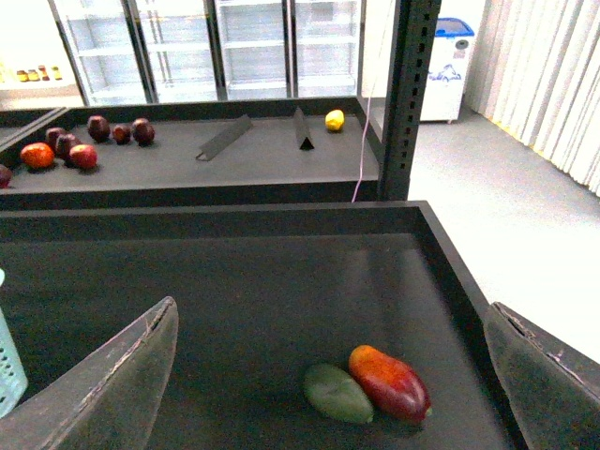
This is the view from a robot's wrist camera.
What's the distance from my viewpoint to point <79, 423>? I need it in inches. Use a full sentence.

The camera sees point <79, 423> at a depth of 2.4 in.

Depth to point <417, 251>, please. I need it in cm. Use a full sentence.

The distance from the camera to point <417, 251> is 78.6 cm.

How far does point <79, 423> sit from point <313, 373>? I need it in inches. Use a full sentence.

Point <79, 423> lies at a distance from point <313, 373> of about 18.6 in.

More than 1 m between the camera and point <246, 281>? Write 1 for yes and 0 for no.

0

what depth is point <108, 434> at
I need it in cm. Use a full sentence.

Relative to the camera, point <108, 434> sits at a depth of 7.0 cm.

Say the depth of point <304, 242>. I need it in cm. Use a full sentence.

The estimated depth of point <304, 242> from the camera is 82.2 cm.

